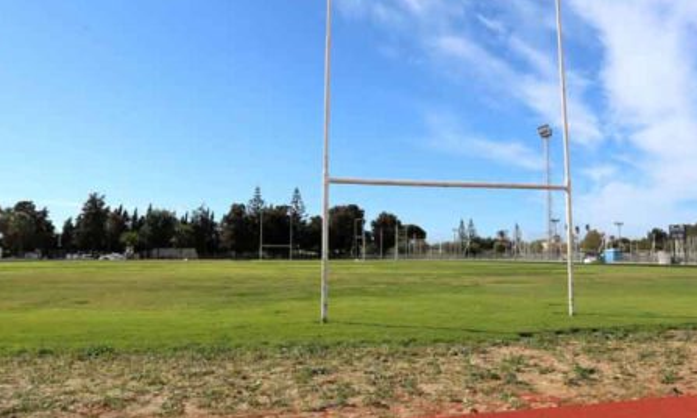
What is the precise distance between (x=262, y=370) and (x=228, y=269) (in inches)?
1502

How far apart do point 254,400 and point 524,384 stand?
2982 mm

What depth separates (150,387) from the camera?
7.47 m

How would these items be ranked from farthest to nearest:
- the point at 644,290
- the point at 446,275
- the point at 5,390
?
1. the point at 446,275
2. the point at 644,290
3. the point at 5,390

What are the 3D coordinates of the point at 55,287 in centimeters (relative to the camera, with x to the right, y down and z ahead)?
(-952, 256, 2316)

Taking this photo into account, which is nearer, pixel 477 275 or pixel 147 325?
pixel 147 325

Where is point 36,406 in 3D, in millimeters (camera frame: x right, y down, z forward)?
(-2911, 1844, 6690)

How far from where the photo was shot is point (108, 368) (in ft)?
27.7

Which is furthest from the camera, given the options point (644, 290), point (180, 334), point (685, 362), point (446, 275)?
point (446, 275)

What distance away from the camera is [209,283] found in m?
26.2

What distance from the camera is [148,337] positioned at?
1076 cm

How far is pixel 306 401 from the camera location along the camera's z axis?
6899 millimetres

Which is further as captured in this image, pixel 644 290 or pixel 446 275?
pixel 446 275

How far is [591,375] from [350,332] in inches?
166

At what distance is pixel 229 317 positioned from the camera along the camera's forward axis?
1365 centimetres

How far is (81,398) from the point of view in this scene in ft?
22.9

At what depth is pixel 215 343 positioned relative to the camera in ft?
33.2

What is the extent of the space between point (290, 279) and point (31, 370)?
2067cm

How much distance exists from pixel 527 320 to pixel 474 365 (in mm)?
4694

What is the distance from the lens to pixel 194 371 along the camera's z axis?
827cm

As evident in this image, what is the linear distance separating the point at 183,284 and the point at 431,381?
18.6 m

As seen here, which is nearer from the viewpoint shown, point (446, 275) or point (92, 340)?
point (92, 340)

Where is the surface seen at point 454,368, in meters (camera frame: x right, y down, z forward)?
(1.30, 1.96, 8.56)
